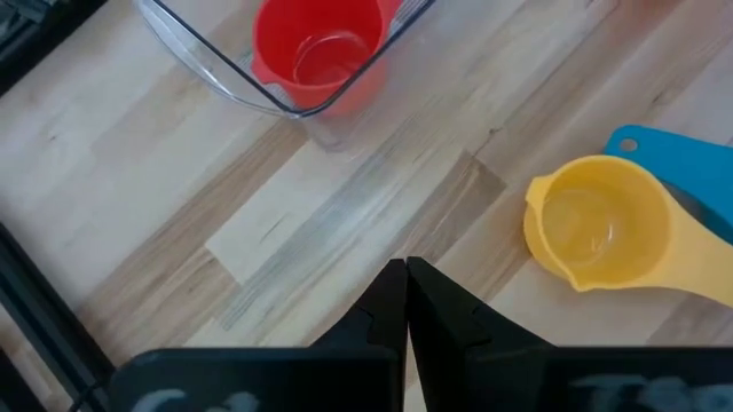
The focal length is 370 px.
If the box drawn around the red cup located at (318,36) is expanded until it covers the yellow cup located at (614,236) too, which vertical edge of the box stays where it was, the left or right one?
left

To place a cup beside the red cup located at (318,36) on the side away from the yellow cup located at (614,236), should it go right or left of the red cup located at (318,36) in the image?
left

